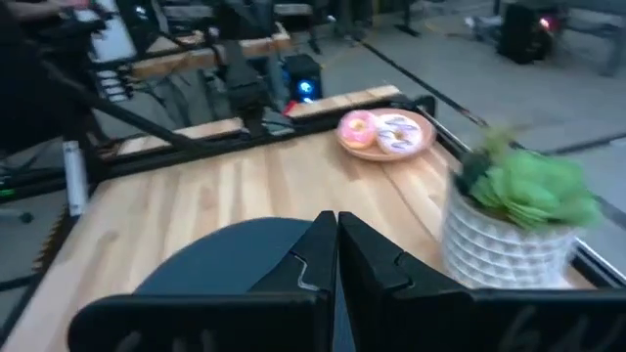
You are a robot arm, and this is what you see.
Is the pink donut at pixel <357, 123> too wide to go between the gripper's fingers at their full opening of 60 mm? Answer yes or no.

Yes

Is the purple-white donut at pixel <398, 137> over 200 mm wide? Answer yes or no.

No

